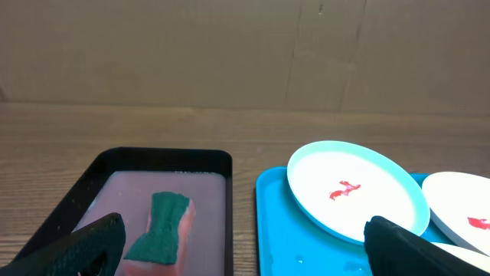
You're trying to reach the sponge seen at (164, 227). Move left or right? left
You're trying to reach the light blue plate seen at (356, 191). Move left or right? right
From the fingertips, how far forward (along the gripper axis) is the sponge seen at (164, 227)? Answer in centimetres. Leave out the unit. 12.1
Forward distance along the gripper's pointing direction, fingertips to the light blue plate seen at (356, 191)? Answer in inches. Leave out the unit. 8.4
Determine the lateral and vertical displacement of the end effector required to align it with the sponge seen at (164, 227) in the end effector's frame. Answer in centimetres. 8.4 left; 12.4 down
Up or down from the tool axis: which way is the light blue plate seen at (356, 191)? down
